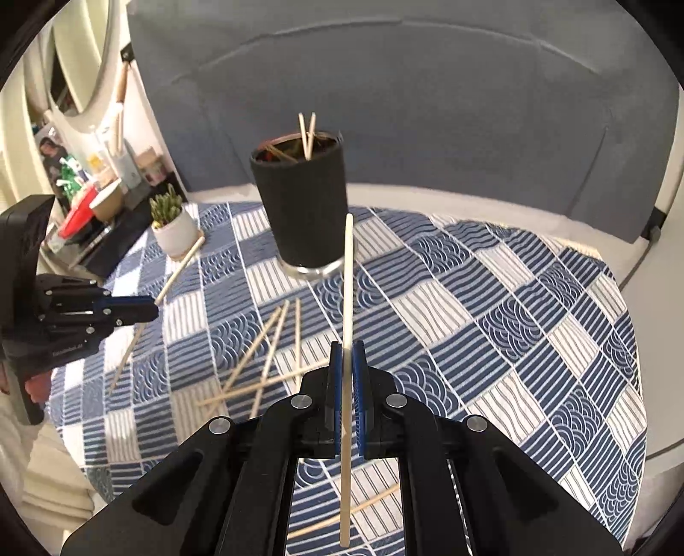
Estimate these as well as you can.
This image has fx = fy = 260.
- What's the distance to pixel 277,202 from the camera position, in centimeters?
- Somewhere near 27.1 centimeters.
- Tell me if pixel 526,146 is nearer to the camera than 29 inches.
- yes
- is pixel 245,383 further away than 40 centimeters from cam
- no
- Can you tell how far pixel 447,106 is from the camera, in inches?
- 12.4 inches from the camera.
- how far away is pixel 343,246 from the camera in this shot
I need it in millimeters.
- Somewhere near 344 millimeters.
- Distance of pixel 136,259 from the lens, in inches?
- Roughly 17.4 inches from the viewpoint.
